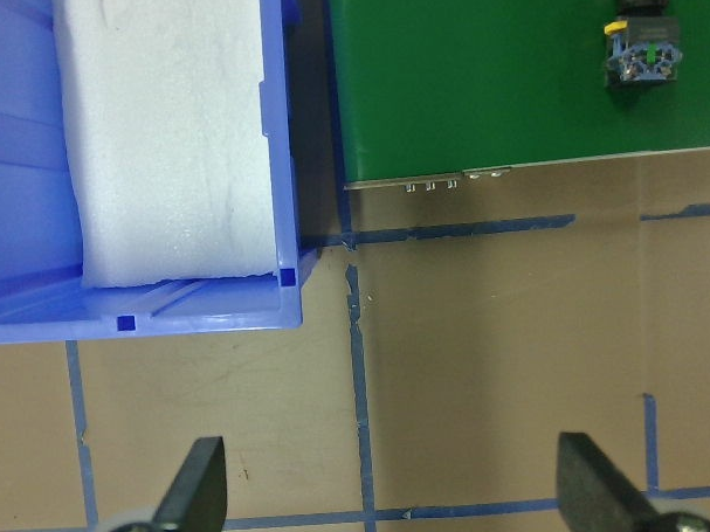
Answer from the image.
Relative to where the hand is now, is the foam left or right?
left
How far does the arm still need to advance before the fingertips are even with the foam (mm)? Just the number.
262
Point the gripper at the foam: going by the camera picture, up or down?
up
